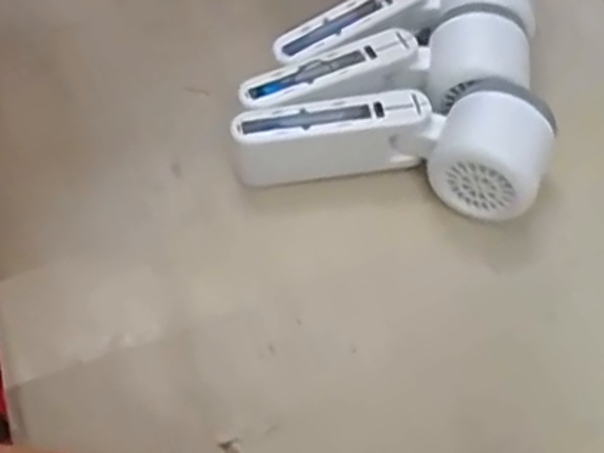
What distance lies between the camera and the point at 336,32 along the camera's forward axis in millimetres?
467

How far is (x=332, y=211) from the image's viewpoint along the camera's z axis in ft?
1.461

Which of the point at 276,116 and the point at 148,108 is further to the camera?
the point at 148,108

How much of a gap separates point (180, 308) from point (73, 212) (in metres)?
0.080

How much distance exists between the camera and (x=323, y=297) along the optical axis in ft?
1.362

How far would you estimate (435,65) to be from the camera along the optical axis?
45.6 cm

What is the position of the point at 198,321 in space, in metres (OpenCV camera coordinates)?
(-0.048, 0.045, 0.402)

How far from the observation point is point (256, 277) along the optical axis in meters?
0.418

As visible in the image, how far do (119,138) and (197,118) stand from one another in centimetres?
4.3

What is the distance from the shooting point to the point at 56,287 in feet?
1.361

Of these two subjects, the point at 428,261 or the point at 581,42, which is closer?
the point at 428,261

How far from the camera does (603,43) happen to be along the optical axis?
51.0 centimetres

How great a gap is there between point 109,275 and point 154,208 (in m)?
0.042

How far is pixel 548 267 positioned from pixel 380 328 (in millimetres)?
97

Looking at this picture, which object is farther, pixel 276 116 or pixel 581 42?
pixel 581 42

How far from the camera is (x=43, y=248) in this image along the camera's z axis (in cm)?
42.7

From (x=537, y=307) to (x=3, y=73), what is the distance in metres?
0.321

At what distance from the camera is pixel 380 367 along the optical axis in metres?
0.405

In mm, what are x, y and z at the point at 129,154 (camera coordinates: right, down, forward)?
(-91, -39, 458)

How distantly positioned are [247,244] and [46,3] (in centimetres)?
20.9

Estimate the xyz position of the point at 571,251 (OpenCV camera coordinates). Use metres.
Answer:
(0.144, 0.014, 0.433)
